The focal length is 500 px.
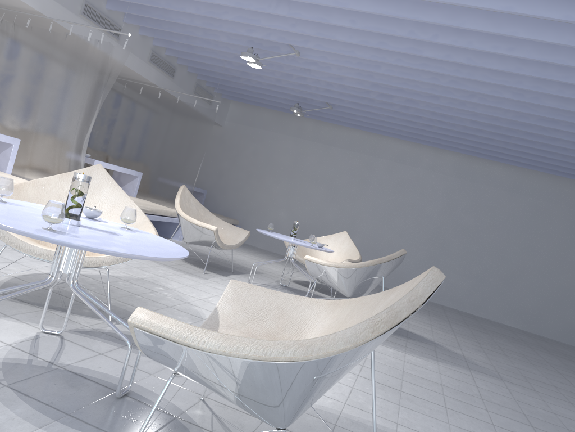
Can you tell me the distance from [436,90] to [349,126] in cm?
311

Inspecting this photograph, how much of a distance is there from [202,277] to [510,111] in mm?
3794

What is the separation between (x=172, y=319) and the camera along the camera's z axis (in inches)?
47.1

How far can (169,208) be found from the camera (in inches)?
254

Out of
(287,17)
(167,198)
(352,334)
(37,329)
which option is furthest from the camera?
(167,198)

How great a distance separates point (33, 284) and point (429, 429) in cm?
182

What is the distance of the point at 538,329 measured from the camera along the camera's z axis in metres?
7.94

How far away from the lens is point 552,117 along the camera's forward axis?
5093 millimetres

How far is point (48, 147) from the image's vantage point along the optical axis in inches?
189

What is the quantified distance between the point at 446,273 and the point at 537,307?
1.49 meters

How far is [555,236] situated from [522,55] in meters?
5.01

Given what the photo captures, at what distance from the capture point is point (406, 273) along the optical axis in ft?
27.9

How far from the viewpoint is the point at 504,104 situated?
5218 millimetres

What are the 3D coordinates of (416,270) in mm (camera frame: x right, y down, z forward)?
(2201, 931, 8466)

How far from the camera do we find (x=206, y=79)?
803cm

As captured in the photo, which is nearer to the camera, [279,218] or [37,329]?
[37,329]

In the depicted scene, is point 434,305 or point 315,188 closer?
point 434,305

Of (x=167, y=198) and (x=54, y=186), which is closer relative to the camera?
(x=54, y=186)

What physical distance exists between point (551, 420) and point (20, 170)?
16.2 ft

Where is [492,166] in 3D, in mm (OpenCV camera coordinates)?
(3398, -825, 8268)

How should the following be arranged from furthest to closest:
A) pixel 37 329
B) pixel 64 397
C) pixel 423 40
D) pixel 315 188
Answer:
pixel 315 188
pixel 423 40
pixel 37 329
pixel 64 397

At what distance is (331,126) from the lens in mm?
9001

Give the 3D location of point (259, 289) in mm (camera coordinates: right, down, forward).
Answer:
(-112, 296, 1998)
